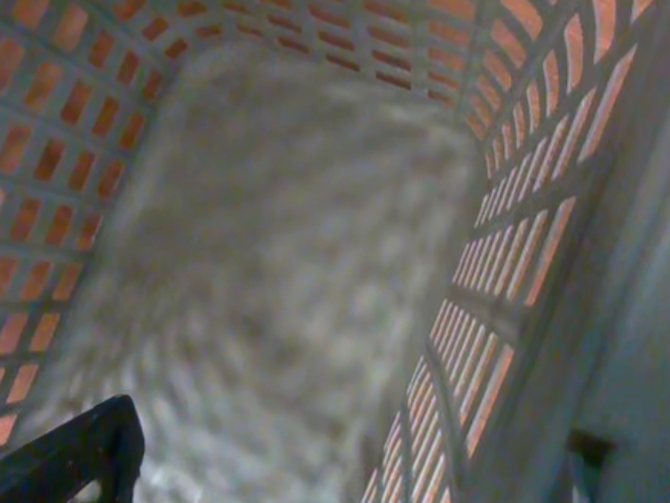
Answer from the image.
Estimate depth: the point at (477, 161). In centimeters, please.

28.1 centimeters

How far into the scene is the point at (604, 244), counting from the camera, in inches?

2.8 inches

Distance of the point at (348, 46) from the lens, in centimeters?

28.0 centimeters

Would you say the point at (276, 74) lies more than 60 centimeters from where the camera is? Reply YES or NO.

NO

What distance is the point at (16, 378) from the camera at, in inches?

12.3 inches

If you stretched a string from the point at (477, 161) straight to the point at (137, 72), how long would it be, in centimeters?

21.0 centimeters

